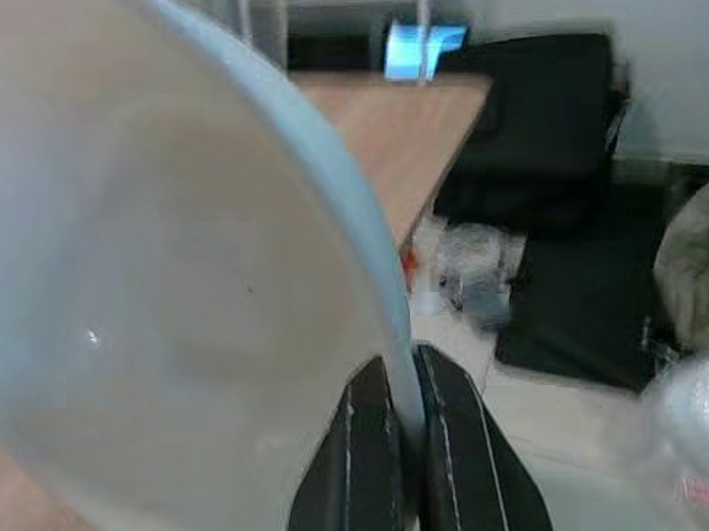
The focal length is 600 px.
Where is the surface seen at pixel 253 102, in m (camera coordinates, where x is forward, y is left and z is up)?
(0.065, 0.011, 0.018)

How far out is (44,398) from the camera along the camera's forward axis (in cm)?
15.3

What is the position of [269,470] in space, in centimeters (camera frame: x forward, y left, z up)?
(13.9, 2.0, -4.9)

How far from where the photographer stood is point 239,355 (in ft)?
0.476

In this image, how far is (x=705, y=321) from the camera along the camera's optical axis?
928 mm

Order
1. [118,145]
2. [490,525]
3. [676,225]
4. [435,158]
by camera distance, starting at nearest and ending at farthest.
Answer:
[490,525]
[118,145]
[435,158]
[676,225]

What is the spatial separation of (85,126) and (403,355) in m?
0.092

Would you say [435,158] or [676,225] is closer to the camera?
[435,158]

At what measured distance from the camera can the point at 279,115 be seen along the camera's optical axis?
0.067 meters

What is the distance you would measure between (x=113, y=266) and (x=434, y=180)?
33.7 cm

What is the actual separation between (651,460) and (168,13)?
1081 millimetres

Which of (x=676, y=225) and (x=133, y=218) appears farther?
(x=676, y=225)

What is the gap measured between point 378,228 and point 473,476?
35 millimetres

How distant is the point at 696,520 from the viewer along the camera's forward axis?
88.4cm

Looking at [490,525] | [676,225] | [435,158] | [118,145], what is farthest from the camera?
[676,225]

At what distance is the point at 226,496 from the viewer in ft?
0.463

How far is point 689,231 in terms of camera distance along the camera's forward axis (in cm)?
98.9

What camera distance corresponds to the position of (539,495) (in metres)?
0.072

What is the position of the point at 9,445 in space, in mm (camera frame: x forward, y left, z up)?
(150, 89, -47)

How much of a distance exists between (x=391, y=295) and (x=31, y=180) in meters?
0.102

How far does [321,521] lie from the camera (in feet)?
0.217
